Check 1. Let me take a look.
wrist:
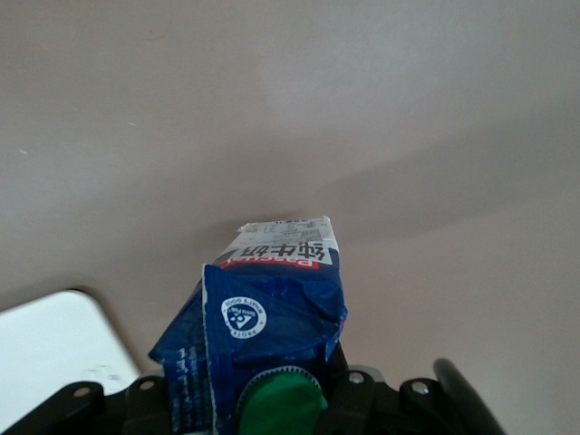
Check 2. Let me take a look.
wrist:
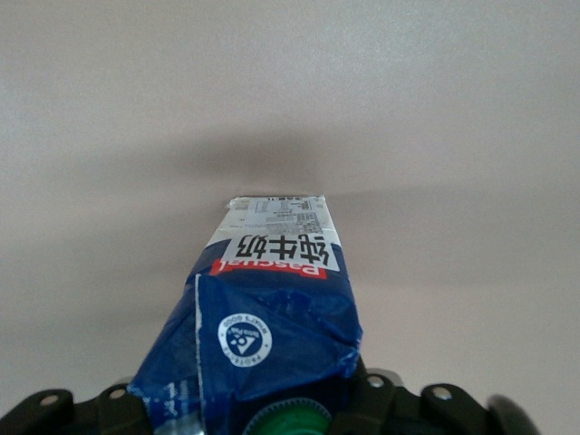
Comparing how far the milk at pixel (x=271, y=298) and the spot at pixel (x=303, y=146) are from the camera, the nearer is the milk at pixel (x=271, y=298).
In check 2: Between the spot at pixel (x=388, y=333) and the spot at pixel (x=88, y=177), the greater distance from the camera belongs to the spot at pixel (x=388, y=333).
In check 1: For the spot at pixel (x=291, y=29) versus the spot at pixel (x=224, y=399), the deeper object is the spot at pixel (x=291, y=29).
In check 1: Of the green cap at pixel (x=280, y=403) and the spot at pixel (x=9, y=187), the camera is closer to the green cap at pixel (x=280, y=403).
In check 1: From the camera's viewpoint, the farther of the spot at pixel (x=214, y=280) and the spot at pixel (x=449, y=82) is the spot at pixel (x=449, y=82).
